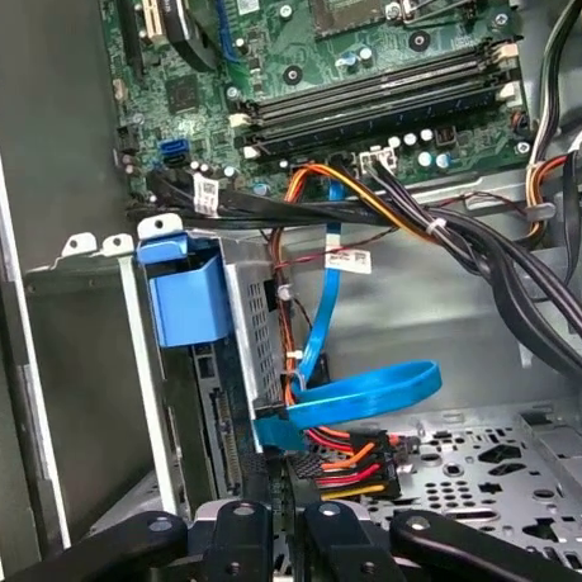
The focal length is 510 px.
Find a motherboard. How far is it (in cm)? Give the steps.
Position in the image: (252, 75)
Endpoints: (113, 87), (519, 79)
Apparent size = sqrt((519 - 113)^2 + (87 - 79)^2) = 406 px
Real size: about 24.4 cm
Distance = focal length * real size / apparent size = 510 * 24.4 / 406 = 30.7 cm
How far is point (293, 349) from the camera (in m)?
0.26
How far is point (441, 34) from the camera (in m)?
0.29
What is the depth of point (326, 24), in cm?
30.1
